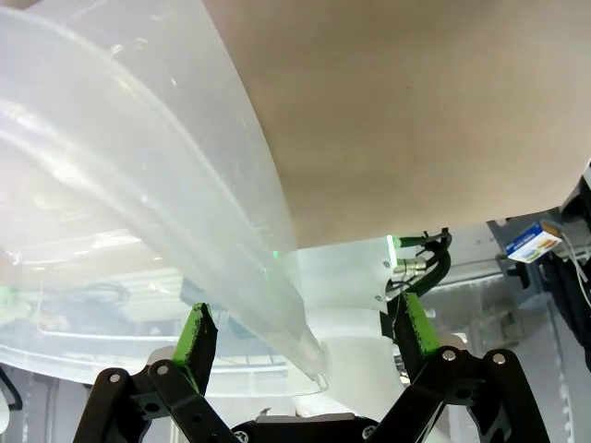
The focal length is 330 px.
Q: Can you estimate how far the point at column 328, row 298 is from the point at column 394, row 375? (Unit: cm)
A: 9.8 cm
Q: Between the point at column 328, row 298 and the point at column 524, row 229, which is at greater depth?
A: The point at column 524, row 229
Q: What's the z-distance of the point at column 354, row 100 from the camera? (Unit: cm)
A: 13.2 cm
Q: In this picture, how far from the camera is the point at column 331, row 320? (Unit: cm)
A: 30.2 cm
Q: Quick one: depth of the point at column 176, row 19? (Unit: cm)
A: 9.8 cm
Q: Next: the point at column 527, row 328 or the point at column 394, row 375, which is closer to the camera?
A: The point at column 394, row 375
